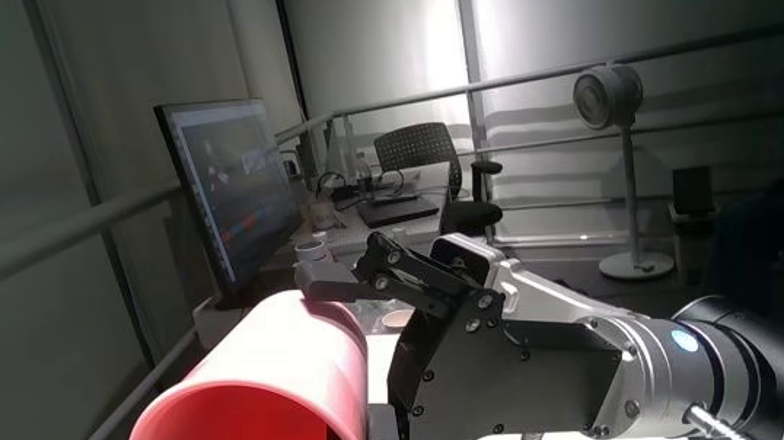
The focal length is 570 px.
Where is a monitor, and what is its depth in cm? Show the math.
Position in the image: (220, 143)
Opposite edges: (207, 104), (264, 262)
Apparent size = √((264 − 207)² + (262 − 104)²) = 168 px
Physical size ≈ 35.9 cm
Depth = focal length × physical size ÷ apparent size = 570 × 35.9 ÷ 168 = 121.8 cm
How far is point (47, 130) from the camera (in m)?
1.243
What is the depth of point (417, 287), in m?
0.217
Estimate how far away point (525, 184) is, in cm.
321.3
